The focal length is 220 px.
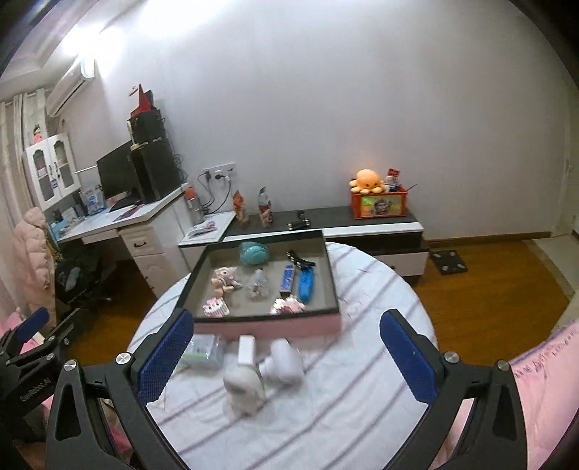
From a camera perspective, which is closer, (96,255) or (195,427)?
(195,427)

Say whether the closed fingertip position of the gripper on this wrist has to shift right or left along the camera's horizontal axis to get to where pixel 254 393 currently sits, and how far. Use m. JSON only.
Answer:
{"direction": "left", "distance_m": 0.040}

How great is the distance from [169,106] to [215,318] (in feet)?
5.094

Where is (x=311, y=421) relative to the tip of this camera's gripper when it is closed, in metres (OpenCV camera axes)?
(0.031, 0.181, 0.087)

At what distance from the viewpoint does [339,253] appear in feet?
1.638

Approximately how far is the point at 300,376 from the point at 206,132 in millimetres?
1486

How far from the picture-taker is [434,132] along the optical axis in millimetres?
1082

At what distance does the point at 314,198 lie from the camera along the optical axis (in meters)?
1.459

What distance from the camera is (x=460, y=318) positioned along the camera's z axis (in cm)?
95.5

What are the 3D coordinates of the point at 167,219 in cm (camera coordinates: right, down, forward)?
(-71.9, -17.6, 122.7)

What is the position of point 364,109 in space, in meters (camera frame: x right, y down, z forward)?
(0.481, -0.843, 1.101)

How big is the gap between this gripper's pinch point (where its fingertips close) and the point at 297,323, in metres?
0.202

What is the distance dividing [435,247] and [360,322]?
161.0 centimetres

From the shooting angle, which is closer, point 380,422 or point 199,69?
point 380,422

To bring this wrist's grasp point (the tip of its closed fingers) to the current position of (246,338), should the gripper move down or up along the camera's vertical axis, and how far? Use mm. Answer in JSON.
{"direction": "down", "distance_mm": 98}

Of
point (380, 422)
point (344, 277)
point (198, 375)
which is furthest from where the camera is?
point (344, 277)

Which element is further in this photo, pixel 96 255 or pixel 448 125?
pixel 96 255

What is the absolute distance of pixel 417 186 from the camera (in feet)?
4.288

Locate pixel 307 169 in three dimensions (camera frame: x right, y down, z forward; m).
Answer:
(0.139, -0.503, 1.358)

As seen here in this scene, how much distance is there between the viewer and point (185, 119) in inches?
48.20

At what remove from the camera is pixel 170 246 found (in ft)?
4.083

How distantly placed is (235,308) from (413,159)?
1.428 metres

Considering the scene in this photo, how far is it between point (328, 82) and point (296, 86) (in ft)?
0.632

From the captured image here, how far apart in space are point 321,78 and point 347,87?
16.0cm

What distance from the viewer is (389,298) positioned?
364 millimetres

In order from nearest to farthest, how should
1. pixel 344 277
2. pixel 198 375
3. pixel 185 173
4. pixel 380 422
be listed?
1. pixel 380 422
2. pixel 198 375
3. pixel 344 277
4. pixel 185 173

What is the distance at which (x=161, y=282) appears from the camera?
131.7cm
